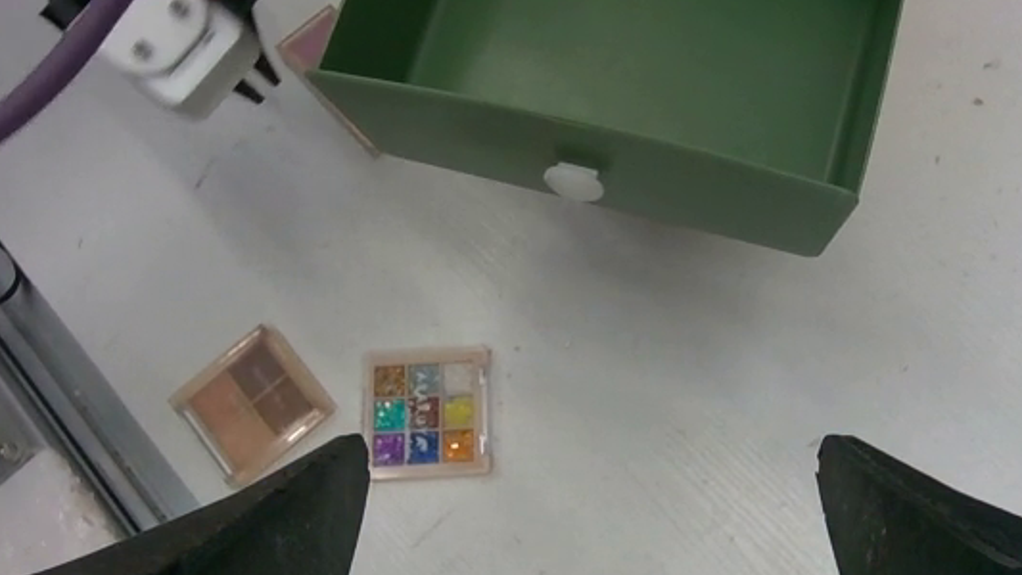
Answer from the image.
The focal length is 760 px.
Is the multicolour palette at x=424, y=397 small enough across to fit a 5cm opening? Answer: no
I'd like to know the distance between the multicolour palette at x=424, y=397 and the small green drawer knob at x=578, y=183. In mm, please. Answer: 202mm
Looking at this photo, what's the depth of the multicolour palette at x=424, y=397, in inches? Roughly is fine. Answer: 16in
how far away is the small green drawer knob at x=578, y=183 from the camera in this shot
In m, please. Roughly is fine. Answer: 0.26m
